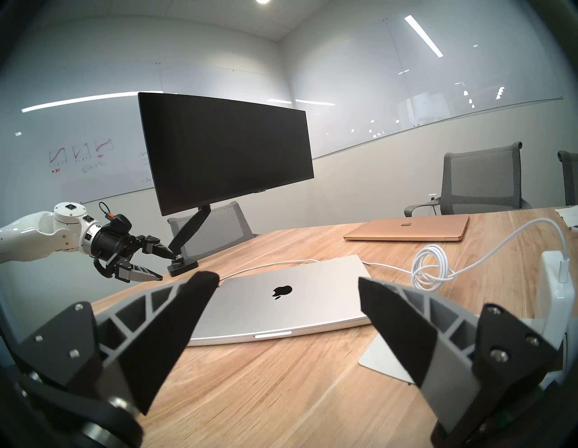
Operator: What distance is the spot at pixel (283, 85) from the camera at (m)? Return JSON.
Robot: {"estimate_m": 2.81}
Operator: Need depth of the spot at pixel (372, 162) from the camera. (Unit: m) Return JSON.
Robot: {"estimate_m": 2.35}
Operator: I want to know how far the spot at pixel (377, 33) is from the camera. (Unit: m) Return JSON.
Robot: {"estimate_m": 1.91}
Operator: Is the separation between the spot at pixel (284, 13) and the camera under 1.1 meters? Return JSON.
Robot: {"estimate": false}
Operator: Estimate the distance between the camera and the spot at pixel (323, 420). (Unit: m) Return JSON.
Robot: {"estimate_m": 0.16}
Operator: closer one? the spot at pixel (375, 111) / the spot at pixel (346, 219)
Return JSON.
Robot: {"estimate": "spot at pixel (375, 111)"}
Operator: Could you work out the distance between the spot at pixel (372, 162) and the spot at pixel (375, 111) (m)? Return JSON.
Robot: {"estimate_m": 0.53}
